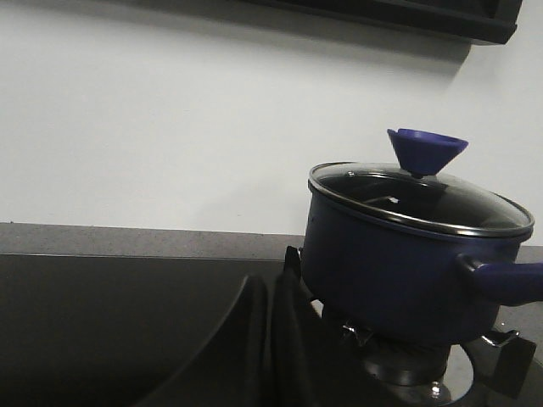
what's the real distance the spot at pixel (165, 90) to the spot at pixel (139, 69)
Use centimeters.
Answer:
3.8 centimetres
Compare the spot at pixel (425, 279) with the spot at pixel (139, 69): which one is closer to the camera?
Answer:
the spot at pixel (425, 279)
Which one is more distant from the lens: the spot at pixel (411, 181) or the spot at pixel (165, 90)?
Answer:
the spot at pixel (165, 90)
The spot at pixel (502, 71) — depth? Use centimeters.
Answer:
61.6 centimetres
